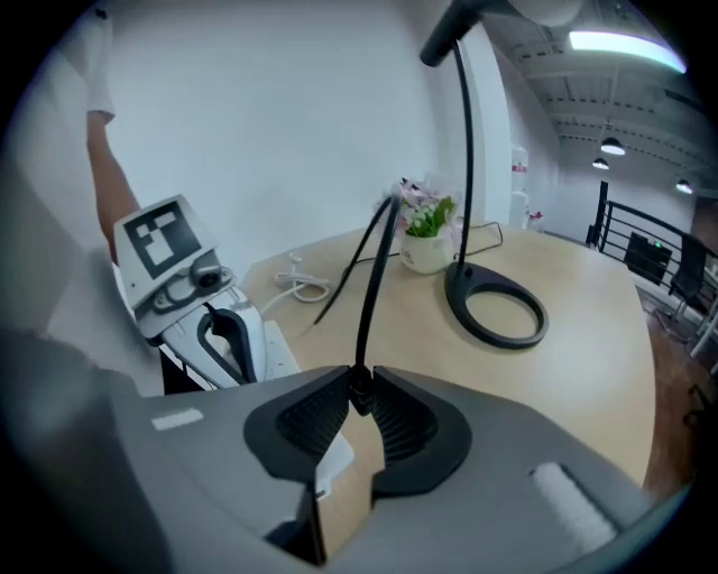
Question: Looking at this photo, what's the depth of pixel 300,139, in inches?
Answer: 21.3 inches

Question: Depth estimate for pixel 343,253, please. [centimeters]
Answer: 53.3 centimeters

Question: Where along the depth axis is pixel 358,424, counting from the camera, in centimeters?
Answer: 13.3 centimeters

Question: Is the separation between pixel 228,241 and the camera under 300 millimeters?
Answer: no

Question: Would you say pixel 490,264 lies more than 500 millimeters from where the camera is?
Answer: no

